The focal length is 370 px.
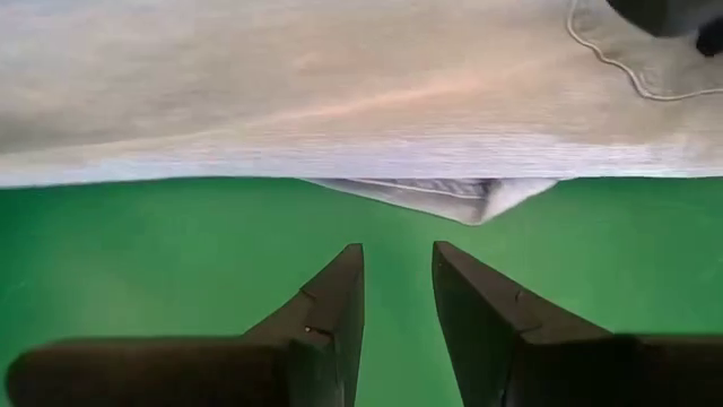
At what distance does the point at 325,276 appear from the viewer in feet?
0.26

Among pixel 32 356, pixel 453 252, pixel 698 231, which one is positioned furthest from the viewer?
pixel 698 231

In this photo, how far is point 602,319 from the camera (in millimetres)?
244

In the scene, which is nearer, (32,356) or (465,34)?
(32,356)

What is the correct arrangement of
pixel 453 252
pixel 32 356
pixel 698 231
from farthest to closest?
pixel 698 231 → pixel 453 252 → pixel 32 356

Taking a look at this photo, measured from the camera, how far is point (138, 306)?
0.868 feet

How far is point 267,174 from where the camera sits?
0.833ft

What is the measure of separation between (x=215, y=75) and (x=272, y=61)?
4.5 cm

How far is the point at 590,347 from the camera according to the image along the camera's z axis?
1.69 inches

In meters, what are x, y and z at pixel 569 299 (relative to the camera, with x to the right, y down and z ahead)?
(0.143, 0.065, 0.248)

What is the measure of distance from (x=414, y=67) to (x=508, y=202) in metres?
0.12

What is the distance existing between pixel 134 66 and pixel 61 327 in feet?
0.67

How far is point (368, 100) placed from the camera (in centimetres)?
25.8

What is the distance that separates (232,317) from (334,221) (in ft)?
0.33

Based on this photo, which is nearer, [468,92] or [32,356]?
[32,356]

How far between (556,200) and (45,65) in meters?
0.40

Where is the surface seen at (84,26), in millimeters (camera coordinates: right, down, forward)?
(-216, -139, 282)

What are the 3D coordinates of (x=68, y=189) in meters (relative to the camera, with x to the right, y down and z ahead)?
(-0.223, -0.011, 0.276)

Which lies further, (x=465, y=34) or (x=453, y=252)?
(x=465, y=34)

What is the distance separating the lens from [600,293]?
24.6cm

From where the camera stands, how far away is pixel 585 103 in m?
0.24

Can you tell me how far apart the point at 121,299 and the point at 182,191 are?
0.09 m

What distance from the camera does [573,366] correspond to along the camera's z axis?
4.5 cm
